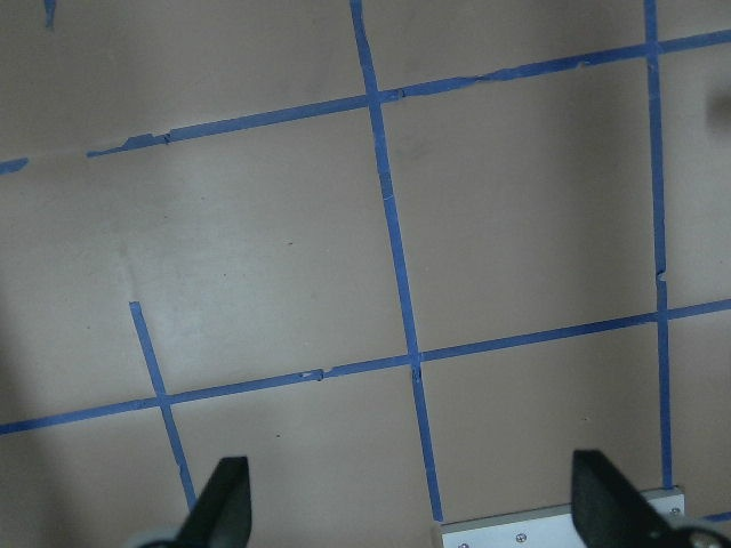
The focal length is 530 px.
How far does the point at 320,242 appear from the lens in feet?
1.569

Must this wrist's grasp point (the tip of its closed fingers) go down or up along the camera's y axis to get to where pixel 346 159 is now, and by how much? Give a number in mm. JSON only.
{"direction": "up", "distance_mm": 157}

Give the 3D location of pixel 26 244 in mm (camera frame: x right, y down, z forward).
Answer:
(-310, -23, 472)

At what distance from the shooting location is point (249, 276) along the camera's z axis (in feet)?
1.589

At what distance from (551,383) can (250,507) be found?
43.0cm

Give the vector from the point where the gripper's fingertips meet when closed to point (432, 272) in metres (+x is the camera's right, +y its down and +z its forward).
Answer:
(0.045, -0.058, 0.328)

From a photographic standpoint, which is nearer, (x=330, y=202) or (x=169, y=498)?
(x=330, y=202)

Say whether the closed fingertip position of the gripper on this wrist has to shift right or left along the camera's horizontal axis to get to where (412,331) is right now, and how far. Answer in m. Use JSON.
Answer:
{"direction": "right", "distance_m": 0.028}

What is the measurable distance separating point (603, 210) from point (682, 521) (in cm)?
35.1

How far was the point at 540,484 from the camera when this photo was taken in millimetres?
548

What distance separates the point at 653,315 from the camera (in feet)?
1.653

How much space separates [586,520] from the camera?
136 mm

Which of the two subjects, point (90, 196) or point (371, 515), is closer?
point (90, 196)

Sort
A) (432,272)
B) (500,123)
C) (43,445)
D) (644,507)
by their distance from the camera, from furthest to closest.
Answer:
(43,445) → (432,272) → (500,123) → (644,507)

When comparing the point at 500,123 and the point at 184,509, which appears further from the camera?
the point at 184,509

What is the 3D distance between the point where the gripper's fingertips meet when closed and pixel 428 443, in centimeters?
39.2

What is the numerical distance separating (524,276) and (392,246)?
0.417 feet

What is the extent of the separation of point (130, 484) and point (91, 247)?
24.7 centimetres

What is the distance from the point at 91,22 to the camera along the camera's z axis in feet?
1.404

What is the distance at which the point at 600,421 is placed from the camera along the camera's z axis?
53.1 cm

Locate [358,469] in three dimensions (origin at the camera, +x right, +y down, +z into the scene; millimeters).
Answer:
(-14, 203, 538)

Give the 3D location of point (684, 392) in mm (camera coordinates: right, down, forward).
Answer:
(312, 121, 525)

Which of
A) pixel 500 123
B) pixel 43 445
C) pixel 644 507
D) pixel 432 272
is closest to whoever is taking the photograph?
pixel 644 507

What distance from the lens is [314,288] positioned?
1.604ft

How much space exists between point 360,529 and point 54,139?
0.476 metres

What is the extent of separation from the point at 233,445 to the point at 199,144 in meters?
0.293

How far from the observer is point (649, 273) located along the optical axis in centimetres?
49.3
